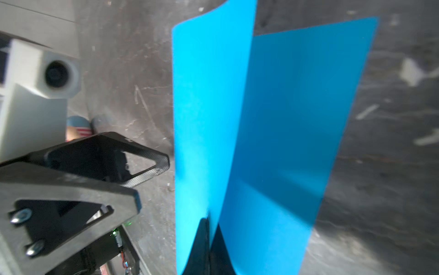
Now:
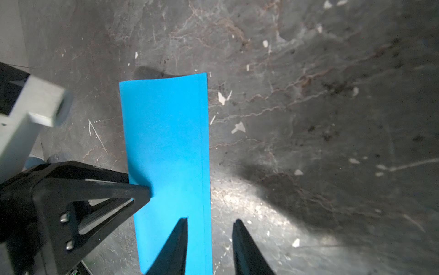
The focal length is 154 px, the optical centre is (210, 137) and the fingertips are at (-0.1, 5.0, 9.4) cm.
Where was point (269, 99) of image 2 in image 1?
out of view
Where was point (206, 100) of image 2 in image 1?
[360, 73]
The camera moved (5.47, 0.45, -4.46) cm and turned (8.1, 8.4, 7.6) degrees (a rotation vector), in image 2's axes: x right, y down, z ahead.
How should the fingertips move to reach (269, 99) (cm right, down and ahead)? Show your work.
Match in image 1: out of view, so can't triangulate
Estimated depth ≈ 9.8 cm
Right of the camera = (x - centre x) * depth / focal length = (269 - 210) * 9.8 / 154 = 3.8 cm
Down from the camera = (y - centre y) * depth / focal length = (99 - 137) * 9.8 / 154 = -2.4 cm
Offset = (right, down, depth) - fingertips = (3.8, -2.4, 9.8) - (-0.1, 5.0, 9.4) = (3.9, -7.4, 0.4) cm
Between the fingers? no
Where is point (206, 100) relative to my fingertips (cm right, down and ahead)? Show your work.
Match in image 1: (360, 73)
Lens distortion: small
Corrected for the turn = (360, 73) rotated by (-8.1, -8.4, -7.6) degrees = (309, 88)
Shift in x = 309 - 206 = 103 px
Pixels from centre = 309 - 210 = 99 px
Depth = (focal length * move right - pixels from centre * move ahead) / shift = (154 * 5.47 - 99 * (-4.46)) / 103 = (842.38 - (-441.54)) / 103 = 1283.92 / 103 = 12.5 cm
Right of the camera ≈ -0.3 cm
Down from the camera ≈ -2.8 cm
Offset = (right, down, depth) - fingertips = (-0.3, -2.8, 12.5) - (-0.1, 5.0, 9.4) = (-0.2, -7.8, 3.1) cm
Between the fingers? no
